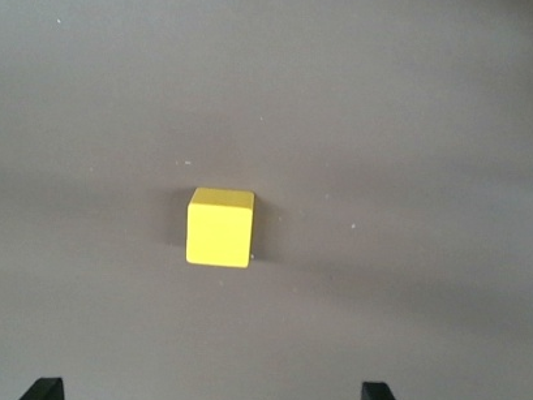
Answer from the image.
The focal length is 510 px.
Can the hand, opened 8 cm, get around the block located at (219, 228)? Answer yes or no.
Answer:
yes
